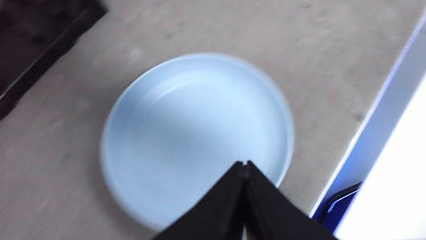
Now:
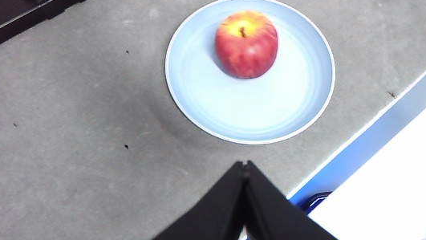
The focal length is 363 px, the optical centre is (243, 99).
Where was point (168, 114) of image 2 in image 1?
[124, 221]
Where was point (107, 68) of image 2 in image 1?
[45, 189]
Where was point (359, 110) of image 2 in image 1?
[327, 148]
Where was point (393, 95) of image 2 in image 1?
[360, 119]
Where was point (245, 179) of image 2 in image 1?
on the gripper
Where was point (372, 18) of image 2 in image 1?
[315, 37]
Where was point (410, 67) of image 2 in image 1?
[369, 79]
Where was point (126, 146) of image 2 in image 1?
out of view
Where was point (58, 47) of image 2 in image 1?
out of view
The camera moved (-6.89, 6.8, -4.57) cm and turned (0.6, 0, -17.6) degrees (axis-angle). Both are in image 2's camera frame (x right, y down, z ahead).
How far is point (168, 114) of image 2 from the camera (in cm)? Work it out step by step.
In image 1: (124, 221)
Lens distortion: small
Without the rotation = (124, 221) rotated by (-0.6, 0, 17.6) degrees = (92, 183)
Disparity in x = 92 − 168 = -76 px
Pixels from centre = 92 − 243 = -151 px
Depth = (focal length × move right − pixels from centre × move ahead) ÷ disparity = (363 × (-6.89) − (-151) × (-4.57)) ÷ (-76) = (-2501.07 − 690.07) ÷ (-76) = -3191.14 ÷ (-76) = 42.0 cm
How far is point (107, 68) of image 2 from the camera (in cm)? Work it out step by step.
In image 1: (45, 189)
Lens distortion: small
Without the rotation = (45, 189) rotated by (-0.6, 0, 17.6) degrees = (26, 129)
Disparity in x = 26 − 107 = -81 px
Pixels from centre = 26 − 243 = -217 px
Depth = (focal length × move right − pixels from centre × move ahead) ÷ disparity = (363 × (-6.89) − (-217) × (-4.57)) ÷ (-81) = (-2501.07 − 991.69) ÷ (-81) = -3492.76 ÷ (-81) = 43.1 cm
